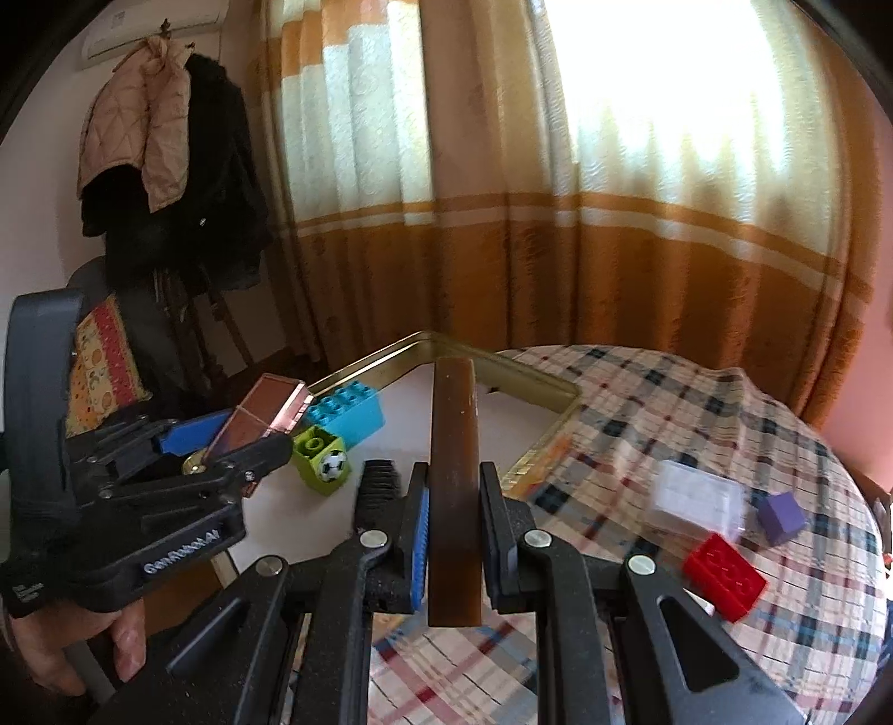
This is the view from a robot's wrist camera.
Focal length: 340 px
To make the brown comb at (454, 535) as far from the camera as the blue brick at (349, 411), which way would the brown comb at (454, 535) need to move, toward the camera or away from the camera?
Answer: away from the camera
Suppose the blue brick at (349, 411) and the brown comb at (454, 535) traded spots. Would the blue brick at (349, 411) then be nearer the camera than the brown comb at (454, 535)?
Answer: yes
